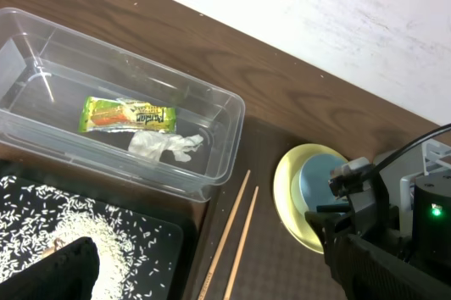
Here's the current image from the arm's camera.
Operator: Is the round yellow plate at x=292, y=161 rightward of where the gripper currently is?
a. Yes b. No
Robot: a
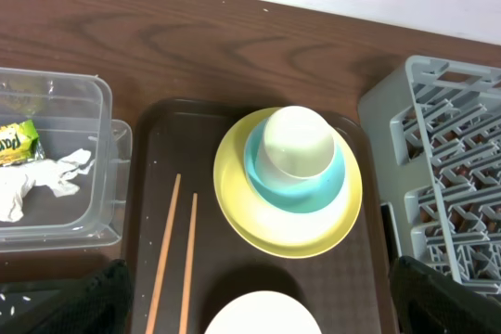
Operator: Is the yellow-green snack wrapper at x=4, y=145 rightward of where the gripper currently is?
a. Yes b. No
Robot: b
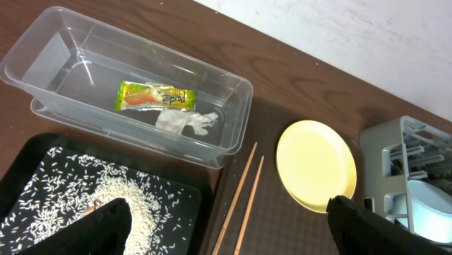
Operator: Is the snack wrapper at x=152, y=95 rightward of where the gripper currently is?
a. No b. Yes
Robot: a
